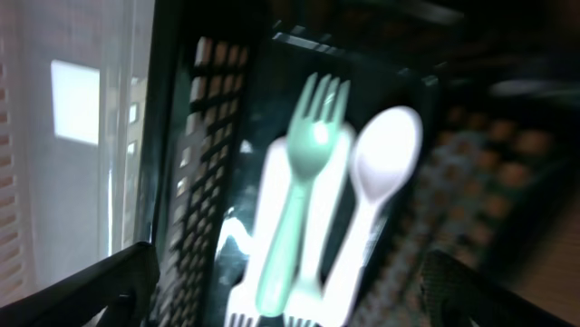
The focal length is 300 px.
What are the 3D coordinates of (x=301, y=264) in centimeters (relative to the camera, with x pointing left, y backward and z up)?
(-0.9, -18.4, -6.4)

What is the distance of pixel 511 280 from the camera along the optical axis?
9.8 cm

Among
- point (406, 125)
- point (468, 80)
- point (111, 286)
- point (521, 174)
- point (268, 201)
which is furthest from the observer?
point (268, 201)

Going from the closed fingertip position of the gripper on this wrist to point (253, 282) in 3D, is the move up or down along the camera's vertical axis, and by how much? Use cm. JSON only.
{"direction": "down", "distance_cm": 4.5}

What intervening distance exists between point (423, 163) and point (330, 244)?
0.07 meters

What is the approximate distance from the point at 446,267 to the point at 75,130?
0.21 metres

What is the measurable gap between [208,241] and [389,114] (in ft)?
0.41

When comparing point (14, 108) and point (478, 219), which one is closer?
point (478, 219)

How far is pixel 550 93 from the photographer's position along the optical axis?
9.3 centimetres

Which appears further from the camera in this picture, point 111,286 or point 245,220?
point 245,220

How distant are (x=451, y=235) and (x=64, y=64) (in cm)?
22.2

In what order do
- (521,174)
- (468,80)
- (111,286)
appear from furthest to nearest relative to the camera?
(468,80) > (521,174) > (111,286)

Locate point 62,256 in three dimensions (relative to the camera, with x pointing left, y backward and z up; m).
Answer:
(0.166, -0.216, -0.070)

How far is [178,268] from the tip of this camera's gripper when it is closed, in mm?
66

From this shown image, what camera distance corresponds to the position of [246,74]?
14.6 cm

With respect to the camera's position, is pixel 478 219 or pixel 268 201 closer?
pixel 478 219

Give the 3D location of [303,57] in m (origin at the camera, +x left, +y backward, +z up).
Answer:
(-0.008, -0.150, 0.053)

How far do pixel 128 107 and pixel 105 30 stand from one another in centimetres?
4.3

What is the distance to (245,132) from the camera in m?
0.17

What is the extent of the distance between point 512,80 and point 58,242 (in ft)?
0.93

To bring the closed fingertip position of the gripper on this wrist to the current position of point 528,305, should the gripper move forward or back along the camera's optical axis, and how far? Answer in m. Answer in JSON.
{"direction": "back", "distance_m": 0.032}

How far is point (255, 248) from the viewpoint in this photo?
0.608ft

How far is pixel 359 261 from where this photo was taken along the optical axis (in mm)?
179

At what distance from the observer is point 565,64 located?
8.4 cm

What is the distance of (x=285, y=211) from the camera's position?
170 mm

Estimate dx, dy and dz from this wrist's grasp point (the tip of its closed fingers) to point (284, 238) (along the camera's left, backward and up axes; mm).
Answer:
(2, -80, -10)

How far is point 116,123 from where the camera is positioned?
7.03 inches
